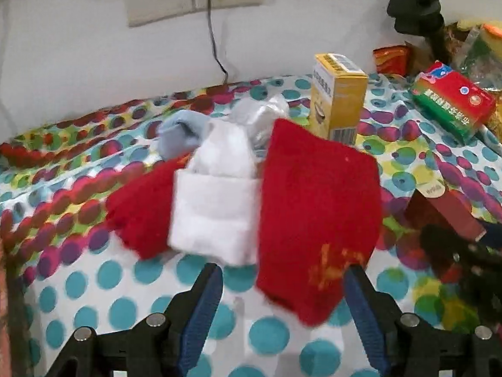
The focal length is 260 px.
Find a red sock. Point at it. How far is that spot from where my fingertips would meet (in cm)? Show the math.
Where the fingertips would meet: at (281, 265), depth ≈ 13.1 cm
Red sock: at (321, 209), depth ≈ 13.1 cm
Forward = object depth - fingertip depth = 13.1 - 13.1 = 0.0 cm
Right of the fingertips ≈ 2.0 cm
Down from the fingertips ≈ -2.8 cm
Distance = √(forward² + right² + down²) = √(0.0² + 2.0² + (-2.8)²) = 3.4 cm
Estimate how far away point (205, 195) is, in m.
0.14
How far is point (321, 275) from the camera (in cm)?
12.5
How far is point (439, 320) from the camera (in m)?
0.14
